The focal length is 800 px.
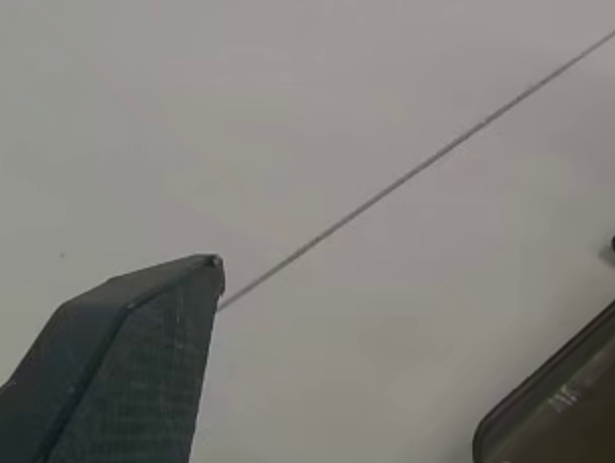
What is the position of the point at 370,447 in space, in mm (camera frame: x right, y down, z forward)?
(15, 51, 187)

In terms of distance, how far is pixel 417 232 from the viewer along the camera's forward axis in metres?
0.243

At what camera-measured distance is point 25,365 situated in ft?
0.240

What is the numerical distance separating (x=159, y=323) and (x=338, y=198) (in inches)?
7.07

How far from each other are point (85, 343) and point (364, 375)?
137mm

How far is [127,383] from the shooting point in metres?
0.075

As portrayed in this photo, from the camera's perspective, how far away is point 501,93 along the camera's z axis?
0.971 ft

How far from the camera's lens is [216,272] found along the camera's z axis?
4.13 inches

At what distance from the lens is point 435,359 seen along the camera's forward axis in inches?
8.02

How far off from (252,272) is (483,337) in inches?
2.84

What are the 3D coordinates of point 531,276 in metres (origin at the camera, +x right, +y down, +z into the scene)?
(0.064, 0.013, 0.221)

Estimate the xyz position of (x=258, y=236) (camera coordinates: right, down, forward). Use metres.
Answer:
(-0.015, 0.002, 0.251)

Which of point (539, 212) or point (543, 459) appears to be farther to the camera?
point (539, 212)

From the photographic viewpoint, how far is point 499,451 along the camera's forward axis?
17.8 centimetres

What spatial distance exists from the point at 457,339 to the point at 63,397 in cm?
15.3

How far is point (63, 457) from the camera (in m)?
0.064

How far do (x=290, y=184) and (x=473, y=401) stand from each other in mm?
107

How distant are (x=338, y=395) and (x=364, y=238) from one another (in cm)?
6.0

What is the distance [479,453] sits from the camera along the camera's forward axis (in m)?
0.177
